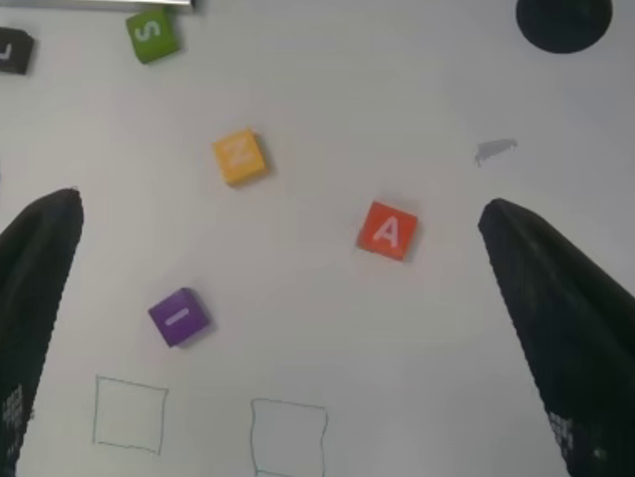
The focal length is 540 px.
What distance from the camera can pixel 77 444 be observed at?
0.358m

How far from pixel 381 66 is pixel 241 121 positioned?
10.4 cm

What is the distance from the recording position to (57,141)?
38.0cm

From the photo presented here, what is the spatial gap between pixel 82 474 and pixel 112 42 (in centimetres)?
31.2

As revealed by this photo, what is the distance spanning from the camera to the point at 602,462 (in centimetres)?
8.8

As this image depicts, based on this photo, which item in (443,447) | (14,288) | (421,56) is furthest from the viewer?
(421,56)

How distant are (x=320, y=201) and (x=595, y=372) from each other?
0.958ft

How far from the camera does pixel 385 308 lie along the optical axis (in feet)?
1.205

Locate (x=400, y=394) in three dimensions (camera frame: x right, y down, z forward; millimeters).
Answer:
(52, 100, 362)

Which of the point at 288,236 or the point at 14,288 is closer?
the point at 14,288

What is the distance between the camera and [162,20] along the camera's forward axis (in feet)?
1.213

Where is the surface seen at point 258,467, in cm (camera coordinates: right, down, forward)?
(-4.0, 15.1, 35.7)

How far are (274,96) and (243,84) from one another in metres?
0.025

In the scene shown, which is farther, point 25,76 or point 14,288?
point 25,76

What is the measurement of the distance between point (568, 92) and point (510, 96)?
0.037 meters

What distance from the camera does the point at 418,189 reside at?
37.5 cm

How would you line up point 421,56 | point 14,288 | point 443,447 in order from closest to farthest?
point 14,288
point 443,447
point 421,56

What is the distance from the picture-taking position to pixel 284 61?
0.384 metres

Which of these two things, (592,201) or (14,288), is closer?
(14,288)

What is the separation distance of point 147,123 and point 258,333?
6.70 inches

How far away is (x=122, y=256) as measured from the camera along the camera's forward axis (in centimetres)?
37.1

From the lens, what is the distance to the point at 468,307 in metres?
0.367

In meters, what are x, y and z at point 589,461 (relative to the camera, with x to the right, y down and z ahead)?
(0.042, 0.035, 0.091)
